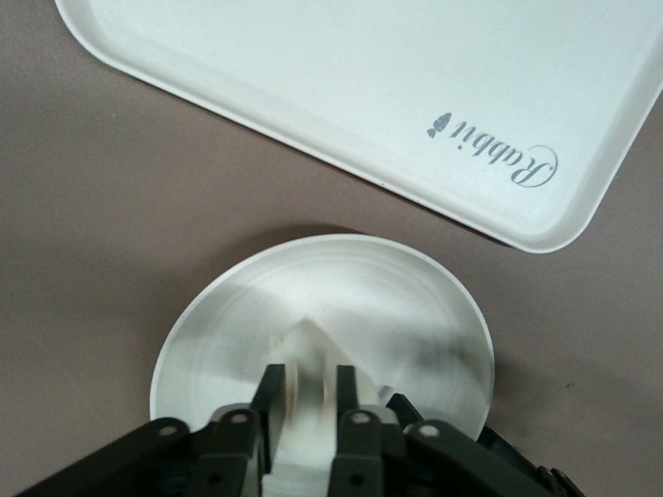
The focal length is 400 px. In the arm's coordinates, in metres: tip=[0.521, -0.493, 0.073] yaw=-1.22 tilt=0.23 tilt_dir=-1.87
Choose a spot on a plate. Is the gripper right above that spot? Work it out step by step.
Plate: at (314, 304)
Spot straight below the gripper: (306, 391)
Offset right in the picture ≈ 0.013 m
Offset up in the picture ≈ 0.017 m
Picture right, in the arm's axes = (cos(yaw), sin(yaw)) = (cos(-1.22), sin(-1.22)) = (0.344, -0.939)
Picture up, in the arm's axes = (-sin(yaw), cos(yaw)) = (0.939, 0.344)
Move = offset right × picture right + offset up × picture up = 0.013 × (0.344, -0.939) + 0.017 × (0.939, 0.344) = (0.020, -0.006) m
New position = tip + move = (0.521, -0.493) + (0.020, -0.006) = (0.541, -0.499) m
Distance to move = √(0.020² + (-0.006)²) = 0.021 m
Lined up (within 0.02 m)? 0.021 ≥ 0.02, so no
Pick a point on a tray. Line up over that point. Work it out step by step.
Tray: at (495, 113)
Spot straight below the gripper: (306, 391)
Offset right in the picture ≈ 0.119 m
Offset up in the picture ≈ 0.122 m
Picture right, in the arm's axes = (cos(yaw), sin(yaw)) = (cos(-1.22), sin(-1.22)) = (0.344, -0.939)
Picture up, in the arm's axes = (-sin(yaw), cos(yaw)) = (0.939, 0.344)
Move = offset right × picture right + offset up × picture up = 0.119 × (0.344, -0.939) + 0.122 × (0.939, 0.344) = (0.155, -0.070) m
New position = tip + move = (0.521, -0.493) + (0.155, -0.070) = (0.676, -0.563) m
Distance to move = √(0.155² + (-0.070)²) = 0.170 m
Lined up already (within 0.02 m)? 0.170 ≥ 0.02, so no
